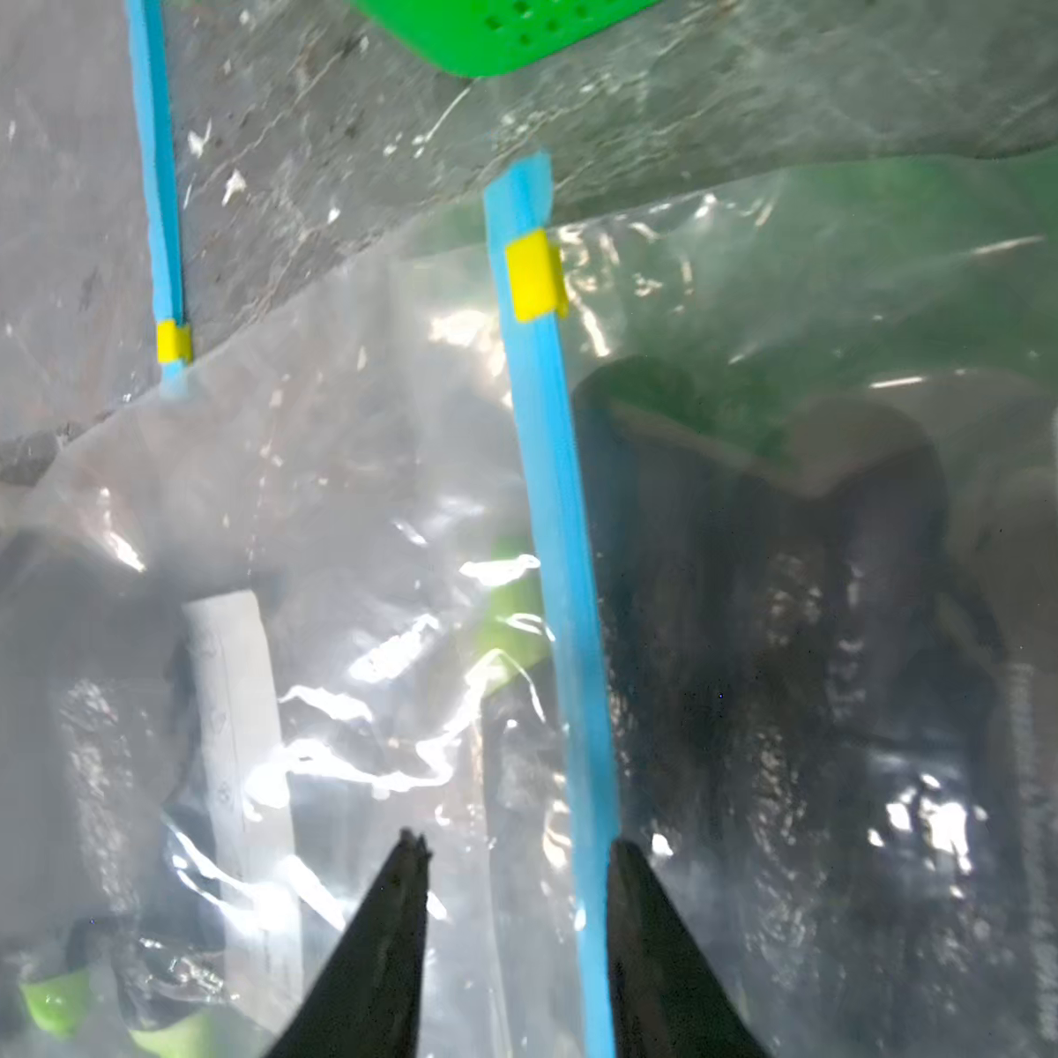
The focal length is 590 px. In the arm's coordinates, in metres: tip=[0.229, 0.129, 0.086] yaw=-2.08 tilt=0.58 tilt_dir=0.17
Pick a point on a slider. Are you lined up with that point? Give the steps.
Slider: pixel (532, 275)
Going straight down, the gripper lands at: (581, 790)
Gap right in the image ~ -0.008 m
Gap up in the image ~ 0.096 m
Image right, in the arm's axes = (cos(yaw), sin(yaw)) = (cos(-2.08), sin(-2.08)) = (-0.487, -0.873)
Image up, in the arm's axes = (-sin(yaw), cos(yaw)) = (0.873, -0.487)
Move = gap right * image right + gap up * image up = -0.008 * (-0.487, -0.873) + 0.096 * (0.873, -0.487) = (0.088, -0.040) m
Goal = tip + move = (0.229, 0.129) + (0.088, -0.040) = (0.317, 0.089) m
Distance to move = sqrt(0.088**2 + (-0.040)**2) = 0.097 m
Lined up (within 0.02 m)? 0.097 >= 0.02, so no
